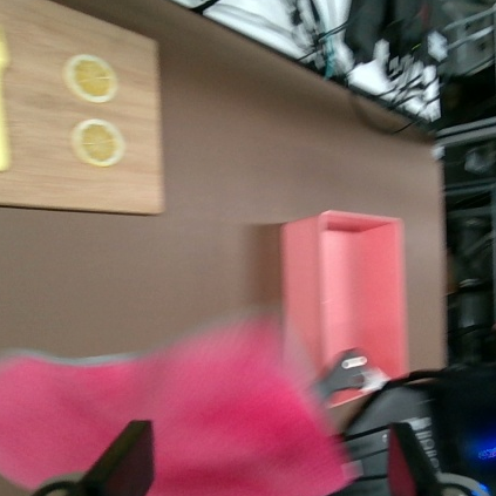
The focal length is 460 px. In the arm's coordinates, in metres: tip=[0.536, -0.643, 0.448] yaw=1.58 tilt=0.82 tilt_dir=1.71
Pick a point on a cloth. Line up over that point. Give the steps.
Cloth: pixel (245, 441)
Where the gripper would land: (205, 412)
Offset right in the image ~ 0.009 m
Offset up in the image ~ -0.011 m
Image right, in the arm's axes = (cos(yaw), sin(yaw)) = (cos(1.58), sin(1.58)) = (-0.009, 1.000)
Image up, in the arm's axes = (-sin(yaw), cos(yaw)) = (-1.000, -0.009)
Move = offset right * image right + offset up * image up = 0.009 * (-0.009, 1.000) + (-0.011) * (-1.000, -0.009) = (0.011, 0.009) m
New position = tip + move = (0.536, -0.643) + (0.011, 0.009) = (0.547, -0.634) m
Length of the move = sqrt(0.011**2 + 0.009**2) = 0.014 m
Already lined up (within 0.02 m)? 0.014 < 0.02, so yes
